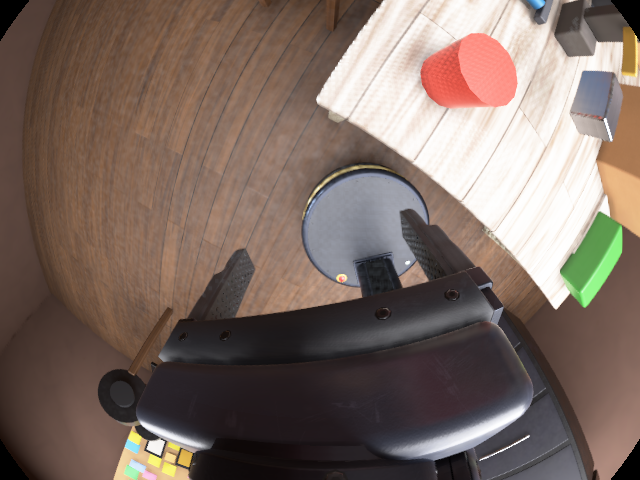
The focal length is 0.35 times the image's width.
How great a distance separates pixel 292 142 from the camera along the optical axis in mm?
1019

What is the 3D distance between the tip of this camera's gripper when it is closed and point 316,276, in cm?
125.1

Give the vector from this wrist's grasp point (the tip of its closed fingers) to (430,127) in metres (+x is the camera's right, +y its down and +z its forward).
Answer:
(0.195, -0.202, 0.182)

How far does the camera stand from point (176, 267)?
139.7 centimetres

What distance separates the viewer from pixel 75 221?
4.040ft

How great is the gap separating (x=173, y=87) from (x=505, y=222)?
1522mm

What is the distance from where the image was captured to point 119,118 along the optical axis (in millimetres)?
888

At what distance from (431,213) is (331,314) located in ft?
4.207

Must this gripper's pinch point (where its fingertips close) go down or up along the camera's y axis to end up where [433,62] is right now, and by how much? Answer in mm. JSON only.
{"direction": "up", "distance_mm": 274}

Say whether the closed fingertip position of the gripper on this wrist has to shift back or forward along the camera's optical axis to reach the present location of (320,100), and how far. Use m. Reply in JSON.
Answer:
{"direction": "forward", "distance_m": 0.172}

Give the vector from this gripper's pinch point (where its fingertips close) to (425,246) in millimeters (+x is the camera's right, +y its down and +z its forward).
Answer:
(50, 2, -53)

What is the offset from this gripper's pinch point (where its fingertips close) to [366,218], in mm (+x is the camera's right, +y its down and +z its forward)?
(191, -90, 768)

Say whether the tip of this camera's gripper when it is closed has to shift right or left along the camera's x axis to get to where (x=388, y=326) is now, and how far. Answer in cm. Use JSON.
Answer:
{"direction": "right", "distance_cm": 1.6}

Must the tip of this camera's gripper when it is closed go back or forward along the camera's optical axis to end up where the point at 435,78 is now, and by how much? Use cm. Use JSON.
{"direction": "forward", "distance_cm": 9.6}

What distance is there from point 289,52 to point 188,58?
552 mm

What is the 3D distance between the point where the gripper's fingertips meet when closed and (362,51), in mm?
345

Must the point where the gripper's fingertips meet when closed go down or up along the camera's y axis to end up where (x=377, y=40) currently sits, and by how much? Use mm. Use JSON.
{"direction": "up", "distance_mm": 337}

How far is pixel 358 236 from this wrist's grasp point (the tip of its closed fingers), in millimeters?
824

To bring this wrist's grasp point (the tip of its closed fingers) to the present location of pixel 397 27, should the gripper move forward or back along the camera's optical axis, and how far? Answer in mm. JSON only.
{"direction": "forward", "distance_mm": 96}

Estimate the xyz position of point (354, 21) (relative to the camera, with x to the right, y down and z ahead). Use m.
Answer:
(0.163, -1.034, 0.711)
